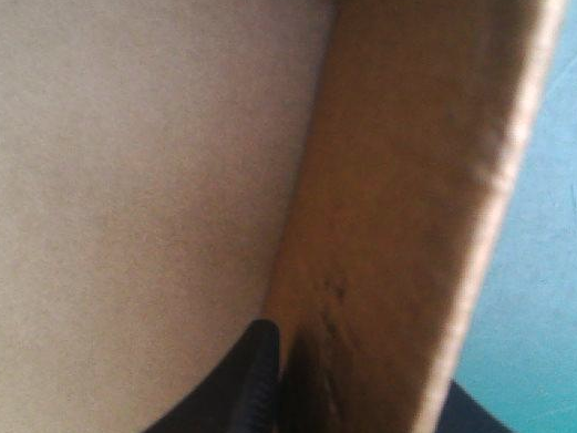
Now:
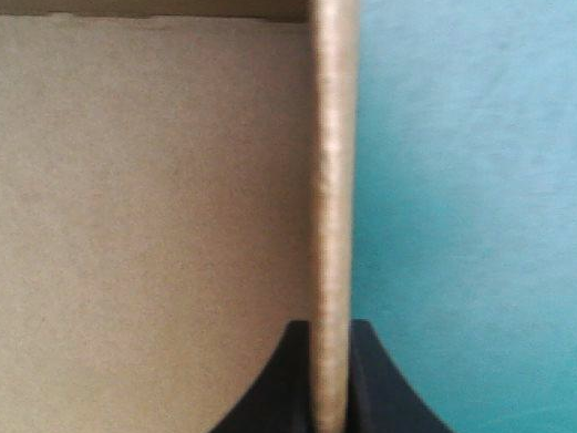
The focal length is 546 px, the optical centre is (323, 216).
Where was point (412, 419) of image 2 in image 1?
on the gripper
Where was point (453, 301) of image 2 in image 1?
[524, 284]
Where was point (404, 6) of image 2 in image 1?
out of view
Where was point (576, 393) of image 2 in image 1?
out of view
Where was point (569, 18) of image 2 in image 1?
out of view
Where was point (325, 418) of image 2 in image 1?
moved
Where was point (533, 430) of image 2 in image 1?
out of view
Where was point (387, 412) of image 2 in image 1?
on the gripper
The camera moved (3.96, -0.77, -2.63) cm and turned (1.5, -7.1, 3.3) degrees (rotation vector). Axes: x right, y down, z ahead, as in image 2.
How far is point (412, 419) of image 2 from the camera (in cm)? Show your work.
In image 1: it moves with the camera, so can't triangulate
Depth ≈ 8.1 cm
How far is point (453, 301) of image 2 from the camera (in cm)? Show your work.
In image 1: (524, 284)
Lens distortion: small
Corrected for the turn = (524, 284) rotated by (-1.5, 7.1, -3.3) degrees = (610, 288)
Shift in x = 610 − 453 = 157 px
Pixels from centre = 610 − 323 = 287 px
Depth = (focal length × move right − pixels from centre × move ahead) ÷ shift = (546 × 3.96 − 287 × (-2.63)) ÷ 157 = (2162.16 − (-754.81)) ÷ 157 = 2916.97 ÷ 157 = 18.6 cm
